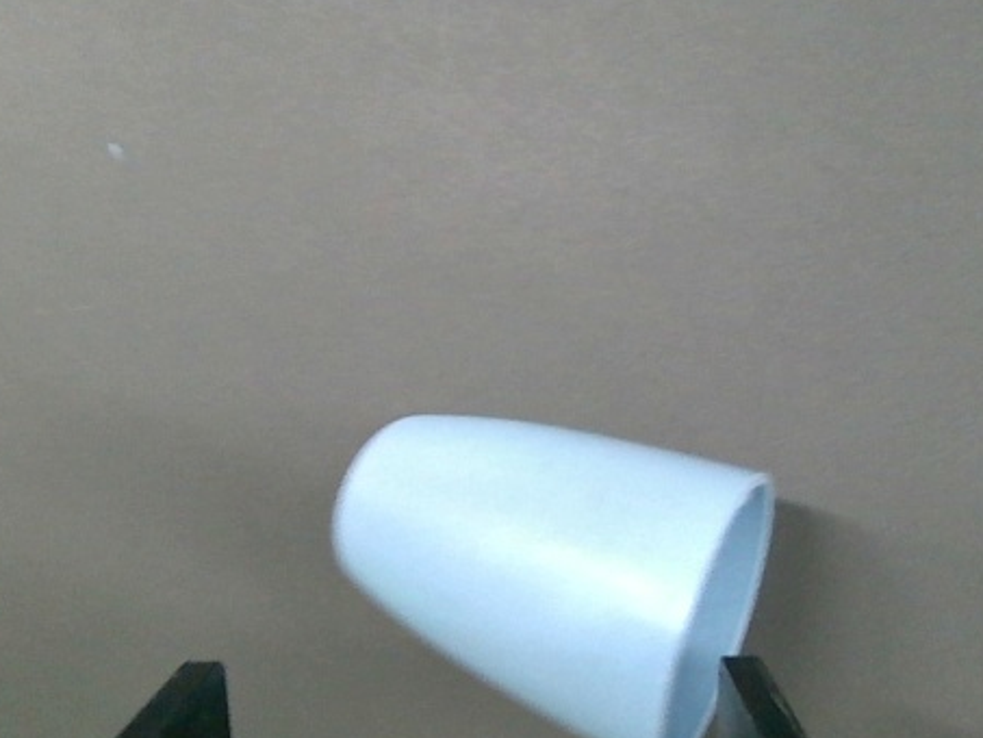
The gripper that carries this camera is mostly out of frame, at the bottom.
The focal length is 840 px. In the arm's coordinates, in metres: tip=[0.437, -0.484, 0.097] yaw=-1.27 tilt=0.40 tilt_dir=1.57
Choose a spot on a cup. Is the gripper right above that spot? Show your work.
Cup: pixel (545, 593)
Spot straight below the gripper: (536, 668)
Offset right in the image ≈ 0.003 m
Offset up in the image ≈ 0.018 m
Image right, in the arm's axes = (cos(yaw), sin(yaw)) = (cos(-1.27), sin(-1.27)) = (0.296, -0.955)
Image up, in the arm's axes = (-sin(yaw), cos(yaw)) = (0.955, 0.296)
Move = offset right * image right + offset up * image up = 0.003 * (0.296, -0.955) + 0.018 * (0.955, 0.296) = (0.018, 0.002) m
New position = tip + move = (0.437, -0.484) + (0.018, 0.002) = (0.455, -0.482) m
Distance to move = sqrt(0.018^2 + 0.002^2) = 0.018 m
Lined up (within 0.02 m)? 0.018 < 0.02, so yes
